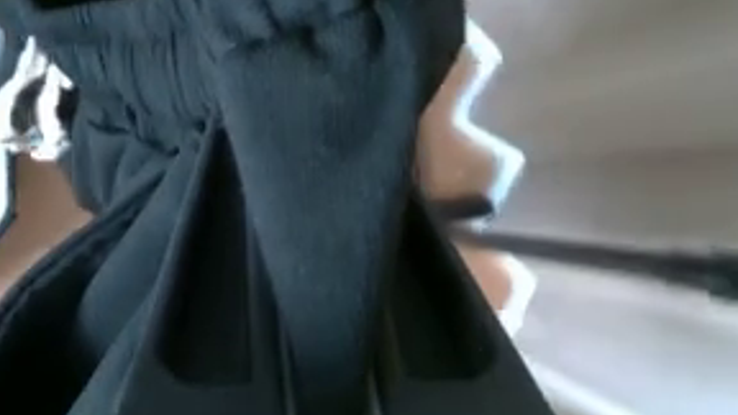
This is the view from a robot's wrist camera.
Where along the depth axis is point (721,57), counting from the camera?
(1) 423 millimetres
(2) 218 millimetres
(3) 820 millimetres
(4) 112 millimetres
(3) 820 millimetres
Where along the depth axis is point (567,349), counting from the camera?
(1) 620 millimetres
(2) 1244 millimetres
(2) 1244 millimetres
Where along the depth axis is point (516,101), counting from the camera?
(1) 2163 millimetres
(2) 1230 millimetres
(2) 1230 millimetres
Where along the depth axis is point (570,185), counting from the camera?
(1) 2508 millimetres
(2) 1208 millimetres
(2) 1208 millimetres
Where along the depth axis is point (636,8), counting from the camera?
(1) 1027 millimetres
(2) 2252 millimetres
(1) 1027 millimetres
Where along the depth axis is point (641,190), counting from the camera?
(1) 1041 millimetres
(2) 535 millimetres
(1) 1041 millimetres
